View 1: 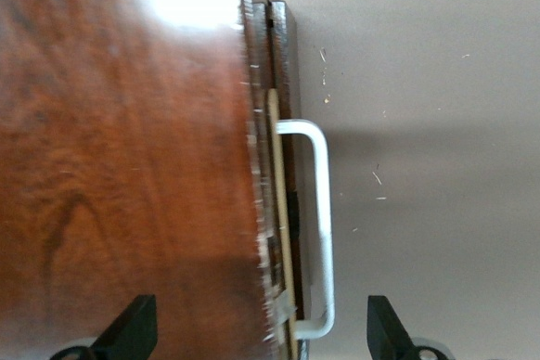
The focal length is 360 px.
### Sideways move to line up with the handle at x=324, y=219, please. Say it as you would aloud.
four centimetres to the right

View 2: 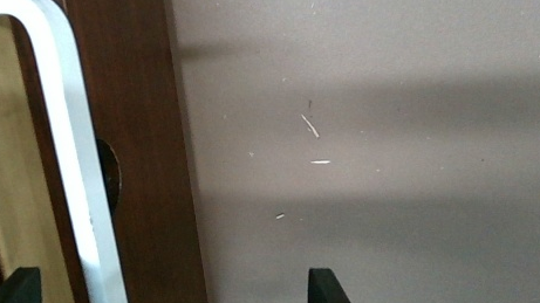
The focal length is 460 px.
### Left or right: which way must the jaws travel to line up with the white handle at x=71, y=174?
left

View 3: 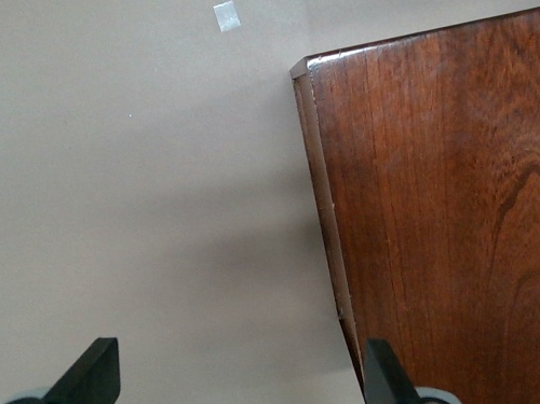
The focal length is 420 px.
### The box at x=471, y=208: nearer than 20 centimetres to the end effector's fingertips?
no

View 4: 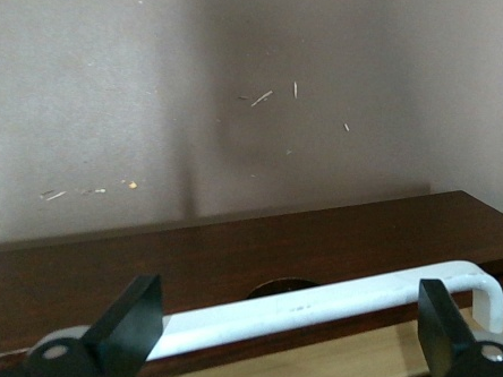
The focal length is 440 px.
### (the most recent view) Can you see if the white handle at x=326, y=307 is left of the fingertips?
no

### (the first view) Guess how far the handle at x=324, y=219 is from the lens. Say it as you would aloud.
twenty-five centimetres

